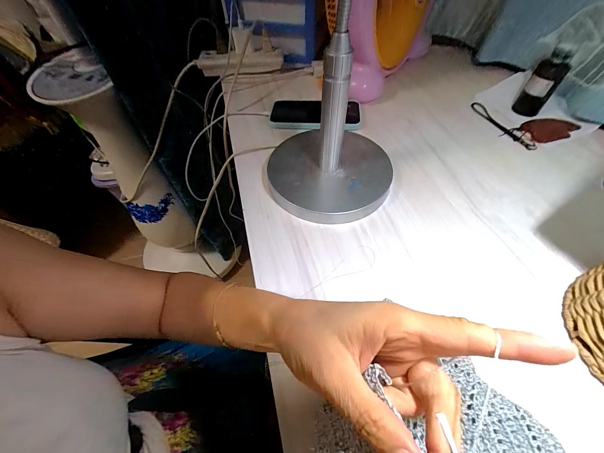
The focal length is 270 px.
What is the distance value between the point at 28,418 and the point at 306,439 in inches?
7.84

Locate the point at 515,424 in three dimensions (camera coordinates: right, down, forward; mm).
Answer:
(168, 155, 211)

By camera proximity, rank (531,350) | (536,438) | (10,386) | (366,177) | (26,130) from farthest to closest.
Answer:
(26,130), (366,177), (536,438), (10,386), (531,350)

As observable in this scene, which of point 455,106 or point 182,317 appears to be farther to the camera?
point 455,106

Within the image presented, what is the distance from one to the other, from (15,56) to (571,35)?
1.866 metres

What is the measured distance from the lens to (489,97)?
535 millimetres

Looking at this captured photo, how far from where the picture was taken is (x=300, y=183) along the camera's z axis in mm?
373

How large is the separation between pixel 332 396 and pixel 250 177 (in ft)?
1.085

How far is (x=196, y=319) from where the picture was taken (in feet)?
0.854

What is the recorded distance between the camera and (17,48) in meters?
1.170

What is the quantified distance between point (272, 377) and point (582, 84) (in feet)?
2.183

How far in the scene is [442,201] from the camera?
37.0 centimetres

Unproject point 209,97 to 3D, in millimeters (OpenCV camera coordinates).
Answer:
(-221, -307, 640)

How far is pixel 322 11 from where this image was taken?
60.5cm

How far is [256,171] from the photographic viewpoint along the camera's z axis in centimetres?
41.6

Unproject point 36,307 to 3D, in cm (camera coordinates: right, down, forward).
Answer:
(-19.4, 5.9, 19.7)

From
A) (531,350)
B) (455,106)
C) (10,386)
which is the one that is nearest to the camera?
(531,350)

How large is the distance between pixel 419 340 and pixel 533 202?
36.4 centimetres

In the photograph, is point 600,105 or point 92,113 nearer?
point 600,105

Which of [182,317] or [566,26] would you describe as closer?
[182,317]

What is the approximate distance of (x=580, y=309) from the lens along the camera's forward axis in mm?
257

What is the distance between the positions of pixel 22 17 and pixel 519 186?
1.724 m

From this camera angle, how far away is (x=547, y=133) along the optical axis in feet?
1.509
